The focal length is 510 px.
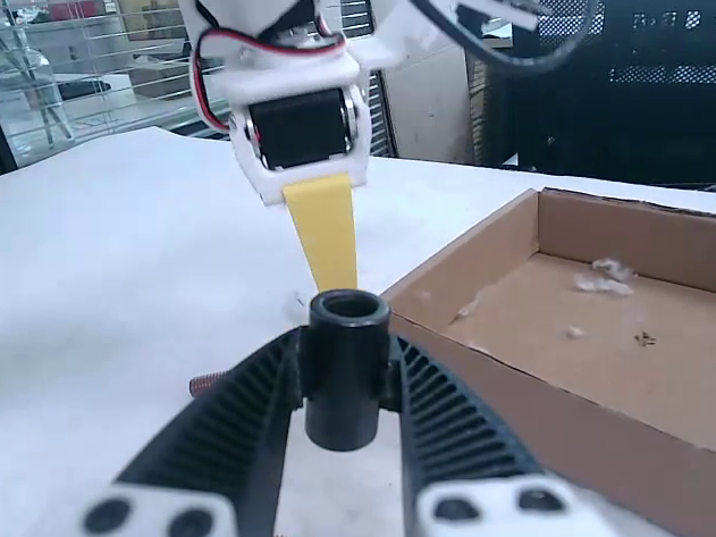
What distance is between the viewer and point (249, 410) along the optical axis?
0.318 feet

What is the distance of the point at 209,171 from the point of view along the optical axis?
0.542m

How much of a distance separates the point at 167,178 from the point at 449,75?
1005 mm

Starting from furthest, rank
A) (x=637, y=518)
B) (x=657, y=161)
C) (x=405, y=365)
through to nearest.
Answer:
(x=657, y=161), (x=637, y=518), (x=405, y=365)

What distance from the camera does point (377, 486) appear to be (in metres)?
0.184

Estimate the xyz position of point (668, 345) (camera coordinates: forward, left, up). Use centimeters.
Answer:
(23.5, -14.4, -3.6)

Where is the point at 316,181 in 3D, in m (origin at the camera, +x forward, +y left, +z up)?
(0.176, 0.014, 0.030)

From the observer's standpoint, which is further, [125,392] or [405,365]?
[125,392]

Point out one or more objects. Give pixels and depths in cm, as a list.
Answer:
- sleeve [347, 388]: 12.1 cm

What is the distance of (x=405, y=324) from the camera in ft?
0.665

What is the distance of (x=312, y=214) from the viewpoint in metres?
0.179

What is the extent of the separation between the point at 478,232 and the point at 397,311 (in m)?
0.072

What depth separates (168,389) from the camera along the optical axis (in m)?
0.242

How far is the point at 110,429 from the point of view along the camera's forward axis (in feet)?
0.729

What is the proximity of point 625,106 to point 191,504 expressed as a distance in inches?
29.23

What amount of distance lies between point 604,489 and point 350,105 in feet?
0.508

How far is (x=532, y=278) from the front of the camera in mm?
294

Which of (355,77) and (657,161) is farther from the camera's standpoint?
(657,161)
